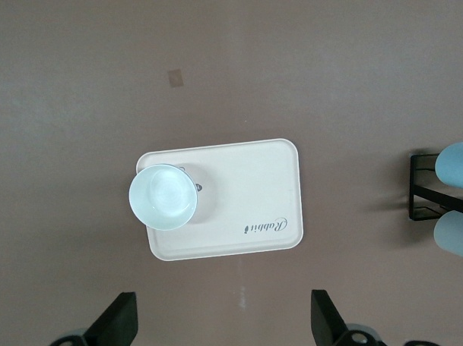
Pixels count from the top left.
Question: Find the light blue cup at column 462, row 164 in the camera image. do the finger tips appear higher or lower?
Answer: The finger tips are lower in the camera image.

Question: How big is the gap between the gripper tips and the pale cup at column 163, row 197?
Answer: The fingertips are 16.4 inches from the pale cup at column 163, row 197.

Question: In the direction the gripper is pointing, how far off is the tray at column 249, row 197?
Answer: About 16.3 inches.

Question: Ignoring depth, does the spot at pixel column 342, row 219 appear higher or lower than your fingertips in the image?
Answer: The spot at pixel column 342, row 219 is higher in the image.

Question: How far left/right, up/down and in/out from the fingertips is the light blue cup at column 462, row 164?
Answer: Estimate: 13.2 inches right, 2.7 inches up and 10.9 inches forward.

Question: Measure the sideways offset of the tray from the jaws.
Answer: That's 0.8 inches right.

